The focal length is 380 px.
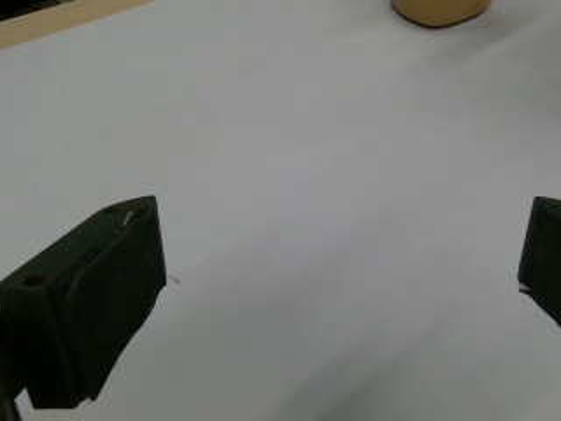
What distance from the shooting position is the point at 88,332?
0.228 ft

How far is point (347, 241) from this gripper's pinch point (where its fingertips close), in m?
0.068

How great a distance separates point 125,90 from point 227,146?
0.093 meters

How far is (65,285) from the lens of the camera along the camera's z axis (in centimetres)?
6.5

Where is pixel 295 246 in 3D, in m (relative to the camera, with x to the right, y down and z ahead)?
(0.007, 0.017, 0.177)

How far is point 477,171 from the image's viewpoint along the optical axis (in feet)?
0.634

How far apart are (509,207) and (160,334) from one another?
0.560 ft

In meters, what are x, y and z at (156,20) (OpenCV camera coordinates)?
(-0.099, -0.154, 0.317)

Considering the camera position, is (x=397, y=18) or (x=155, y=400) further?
(x=397, y=18)

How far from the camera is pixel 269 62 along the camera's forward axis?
10.57 inches

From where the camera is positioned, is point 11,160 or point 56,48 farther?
point 56,48

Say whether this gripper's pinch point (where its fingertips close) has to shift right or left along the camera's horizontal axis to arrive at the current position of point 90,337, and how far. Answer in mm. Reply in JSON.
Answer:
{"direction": "left", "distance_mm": 54}

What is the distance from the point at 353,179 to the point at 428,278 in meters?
0.064

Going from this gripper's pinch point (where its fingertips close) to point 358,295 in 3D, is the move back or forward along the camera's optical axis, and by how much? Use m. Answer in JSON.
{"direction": "forward", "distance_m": 0.050}

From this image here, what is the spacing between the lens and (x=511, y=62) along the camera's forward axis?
0.809ft

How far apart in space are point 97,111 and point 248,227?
13.9 centimetres

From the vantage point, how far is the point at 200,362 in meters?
0.151

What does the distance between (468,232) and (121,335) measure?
153mm

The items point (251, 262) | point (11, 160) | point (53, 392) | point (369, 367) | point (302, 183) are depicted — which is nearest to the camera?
point (53, 392)

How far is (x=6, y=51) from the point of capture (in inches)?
12.00

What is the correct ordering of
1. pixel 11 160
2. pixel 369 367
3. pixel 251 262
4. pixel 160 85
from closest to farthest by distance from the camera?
pixel 369 367 < pixel 251 262 < pixel 11 160 < pixel 160 85

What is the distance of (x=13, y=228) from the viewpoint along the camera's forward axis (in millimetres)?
200

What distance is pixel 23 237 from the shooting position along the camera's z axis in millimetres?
196

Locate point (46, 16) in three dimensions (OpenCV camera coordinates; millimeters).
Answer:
(-214, -179, 370)

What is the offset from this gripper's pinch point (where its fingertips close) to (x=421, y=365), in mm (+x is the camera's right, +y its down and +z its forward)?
(34, 57, 30)

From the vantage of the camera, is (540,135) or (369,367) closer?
(369,367)

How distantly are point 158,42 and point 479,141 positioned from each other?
0.239 m
